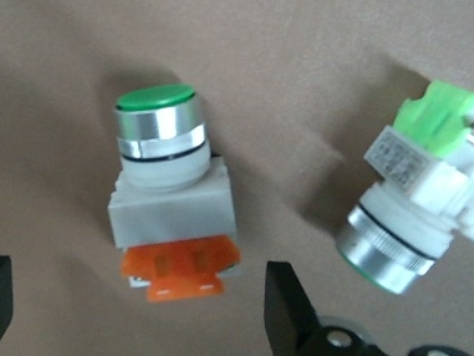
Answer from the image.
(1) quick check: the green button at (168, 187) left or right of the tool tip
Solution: Right
